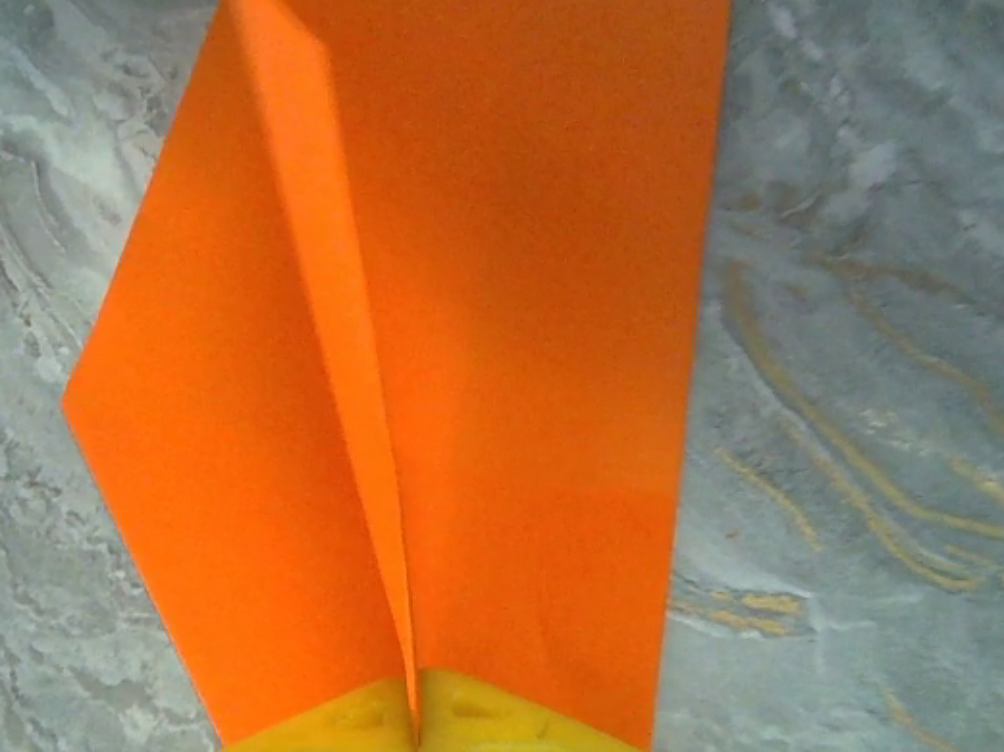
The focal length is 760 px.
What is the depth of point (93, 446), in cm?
12.0
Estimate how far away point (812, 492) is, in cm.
9.9
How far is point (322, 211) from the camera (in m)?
0.13
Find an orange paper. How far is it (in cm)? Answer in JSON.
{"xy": [378, 390], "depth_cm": 11.2}
